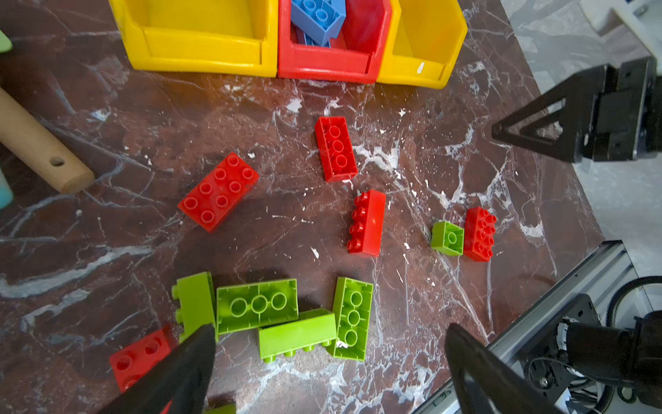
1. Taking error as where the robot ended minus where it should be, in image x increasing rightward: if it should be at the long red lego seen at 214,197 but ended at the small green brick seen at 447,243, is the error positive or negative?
positive
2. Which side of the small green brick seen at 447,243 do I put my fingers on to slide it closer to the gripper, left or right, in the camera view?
right
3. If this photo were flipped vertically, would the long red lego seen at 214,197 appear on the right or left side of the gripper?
left
